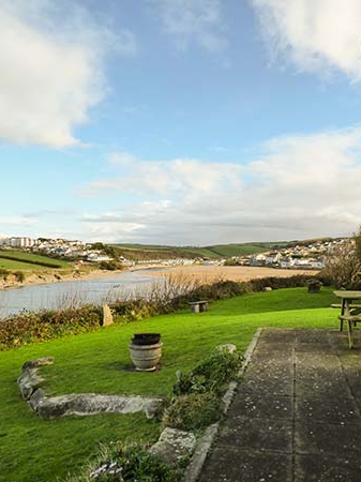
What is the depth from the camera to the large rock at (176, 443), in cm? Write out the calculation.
Opposite edges: (158, 437), (192, 453)
Physical size parallel to the image plane: about 29.8 cm
Size in pixels = sqrt((192 - 158)^2 + (453 - 437)^2) = 38 px
Focal length: about 370 px
Depth = focal length * physical size / size in pixels = 370 * 29.8 / 38 = 290.2 cm
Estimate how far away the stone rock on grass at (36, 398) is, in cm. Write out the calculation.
Opposite edges: (44, 389), (30, 409)
Physical size parallel to the image plane: about 34.3 cm
Size in pixels = sqrt((44 - 30)^2 + (409 - 389)^2) = 24 px
Depth = focal length * physical size / size in pixels = 370 * 34.3 / 24 = 528.8 cm
